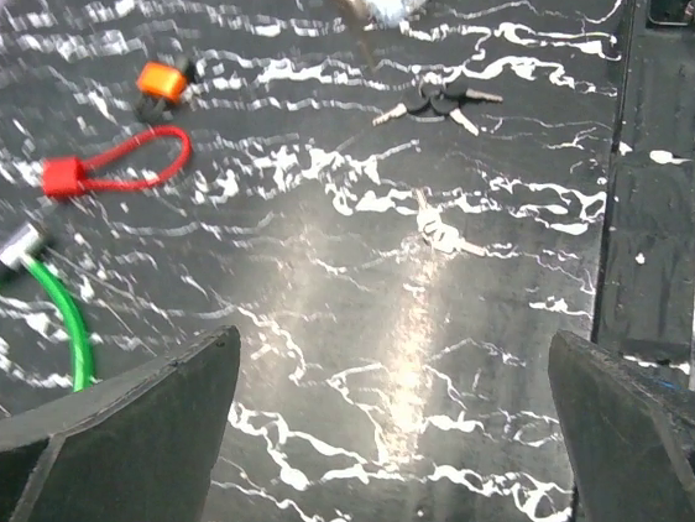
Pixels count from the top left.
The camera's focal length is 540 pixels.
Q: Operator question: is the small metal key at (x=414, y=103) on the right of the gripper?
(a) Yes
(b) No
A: (a)
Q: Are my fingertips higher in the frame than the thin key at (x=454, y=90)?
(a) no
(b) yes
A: (a)
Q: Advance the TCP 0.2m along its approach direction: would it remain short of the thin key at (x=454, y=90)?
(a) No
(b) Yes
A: (b)
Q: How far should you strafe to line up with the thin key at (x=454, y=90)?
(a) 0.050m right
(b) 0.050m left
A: (a)
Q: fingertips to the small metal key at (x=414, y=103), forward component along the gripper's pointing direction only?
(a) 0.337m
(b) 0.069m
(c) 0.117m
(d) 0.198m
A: (a)
